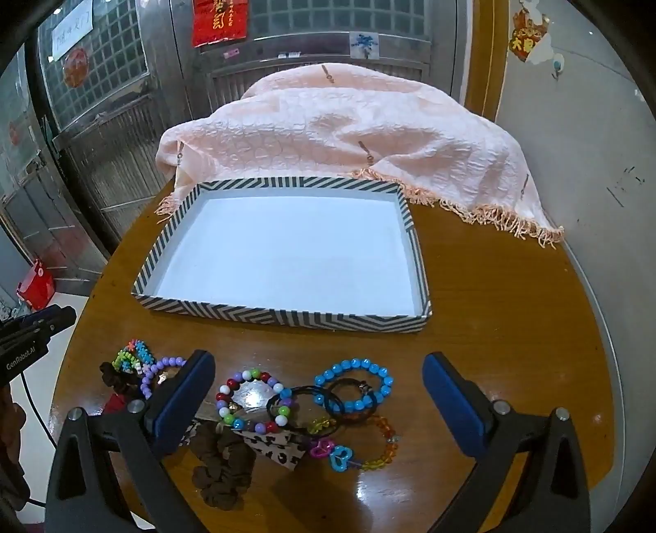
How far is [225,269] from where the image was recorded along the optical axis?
0.972ft

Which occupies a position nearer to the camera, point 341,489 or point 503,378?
point 341,489

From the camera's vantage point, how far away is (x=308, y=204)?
36.4 cm

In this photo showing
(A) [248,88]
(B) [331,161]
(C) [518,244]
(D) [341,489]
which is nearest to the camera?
(D) [341,489]

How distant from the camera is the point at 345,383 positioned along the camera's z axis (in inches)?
8.35

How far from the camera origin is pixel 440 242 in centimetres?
31.5

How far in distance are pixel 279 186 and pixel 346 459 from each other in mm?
363

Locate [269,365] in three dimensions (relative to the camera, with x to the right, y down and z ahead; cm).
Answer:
(-4.5, 8.1, 22.5)

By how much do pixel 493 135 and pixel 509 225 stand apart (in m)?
0.158

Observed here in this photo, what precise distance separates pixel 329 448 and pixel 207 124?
51.8 cm

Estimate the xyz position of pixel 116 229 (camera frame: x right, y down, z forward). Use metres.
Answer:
(-1.072, -0.270, 1.008)

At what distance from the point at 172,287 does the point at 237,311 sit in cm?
12.2

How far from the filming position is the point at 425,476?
0.497 ft

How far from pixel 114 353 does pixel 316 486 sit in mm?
276

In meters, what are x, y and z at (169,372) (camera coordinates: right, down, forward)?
(-0.155, 0.098, 0.220)

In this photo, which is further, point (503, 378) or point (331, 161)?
point (331, 161)

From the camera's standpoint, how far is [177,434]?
0.067 meters

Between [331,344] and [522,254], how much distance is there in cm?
33.2

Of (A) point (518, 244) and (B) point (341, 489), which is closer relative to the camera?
(B) point (341, 489)

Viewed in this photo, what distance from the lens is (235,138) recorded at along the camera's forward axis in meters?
0.382

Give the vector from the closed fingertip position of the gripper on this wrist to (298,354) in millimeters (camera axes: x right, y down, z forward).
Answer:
(-19, 34, 103)

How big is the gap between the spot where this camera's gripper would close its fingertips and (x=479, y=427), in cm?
8.9

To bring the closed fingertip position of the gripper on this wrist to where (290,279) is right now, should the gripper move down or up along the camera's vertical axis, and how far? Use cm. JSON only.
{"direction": "up", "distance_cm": 3.8}

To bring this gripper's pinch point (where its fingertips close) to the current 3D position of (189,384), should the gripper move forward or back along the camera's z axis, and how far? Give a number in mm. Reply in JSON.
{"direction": "back", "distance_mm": 48}

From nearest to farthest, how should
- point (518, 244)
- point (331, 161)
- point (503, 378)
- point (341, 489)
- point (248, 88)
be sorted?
1. point (341, 489)
2. point (503, 378)
3. point (518, 244)
4. point (331, 161)
5. point (248, 88)

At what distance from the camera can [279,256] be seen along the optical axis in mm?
305

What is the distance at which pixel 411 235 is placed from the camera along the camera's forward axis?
0.285 m
